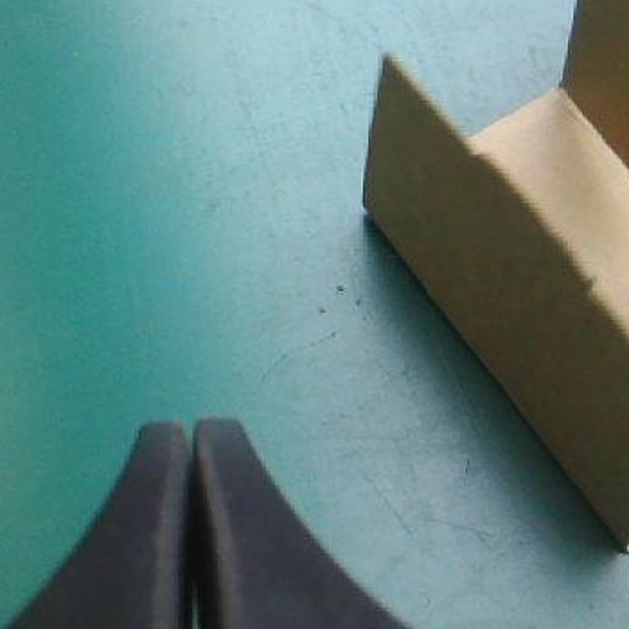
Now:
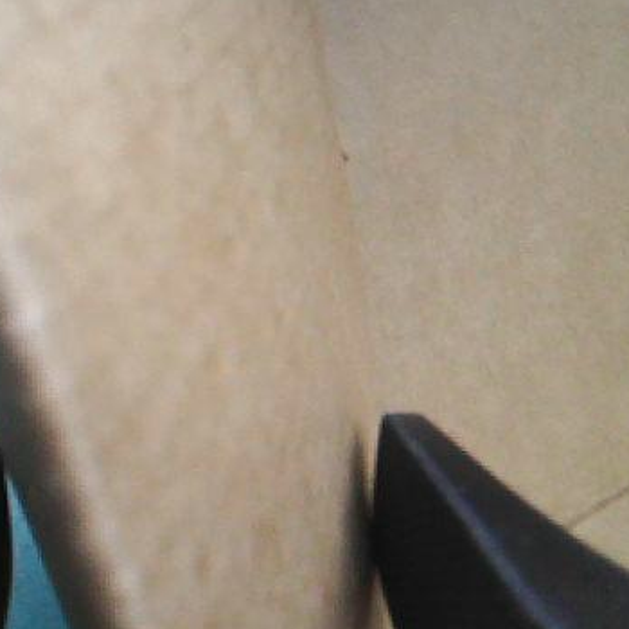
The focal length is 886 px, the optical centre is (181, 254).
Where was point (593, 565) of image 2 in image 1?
on the gripper
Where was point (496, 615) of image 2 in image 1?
on the gripper
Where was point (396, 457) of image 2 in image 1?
on the gripper
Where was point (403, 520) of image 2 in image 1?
on the gripper
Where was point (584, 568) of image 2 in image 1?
on the gripper
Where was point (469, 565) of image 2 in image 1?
on the gripper
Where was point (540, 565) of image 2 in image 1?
on the gripper
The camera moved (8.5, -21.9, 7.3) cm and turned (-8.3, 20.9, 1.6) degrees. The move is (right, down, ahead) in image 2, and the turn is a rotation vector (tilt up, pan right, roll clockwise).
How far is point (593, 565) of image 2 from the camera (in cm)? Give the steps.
In image 1: it moves with the camera, so can't triangulate
Estimated depth: about 8.0 cm
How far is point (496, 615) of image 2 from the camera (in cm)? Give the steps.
In image 1: it moves with the camera, so can't triangulate
Estimated depth: about 7.8 cm
